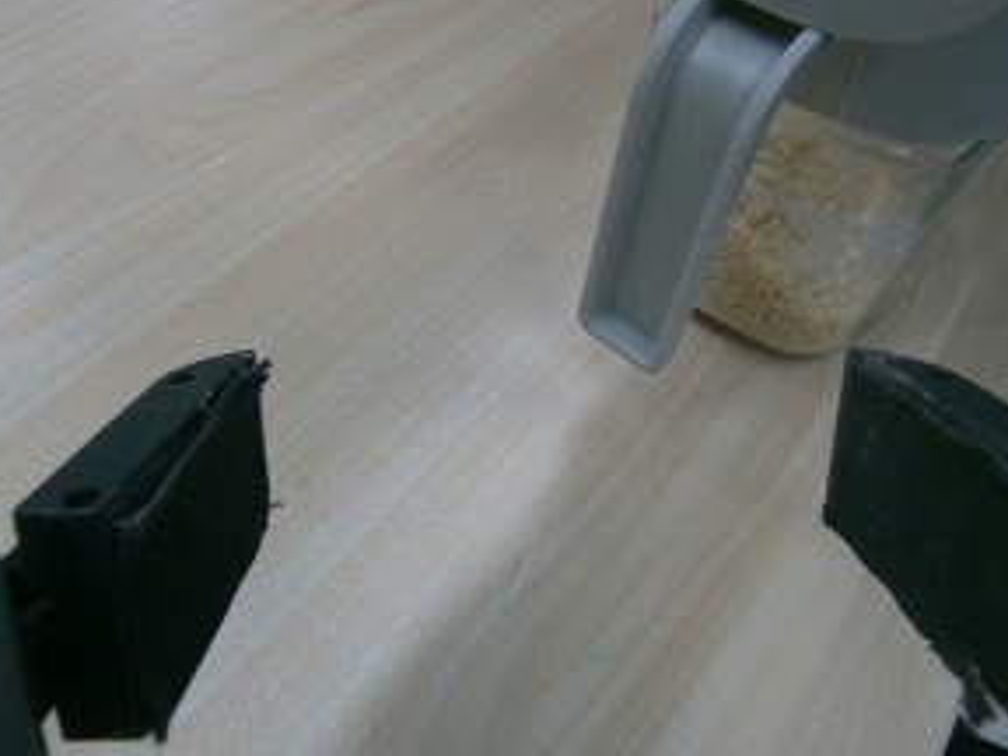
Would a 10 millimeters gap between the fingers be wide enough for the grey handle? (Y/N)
N.
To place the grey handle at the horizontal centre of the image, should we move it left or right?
left
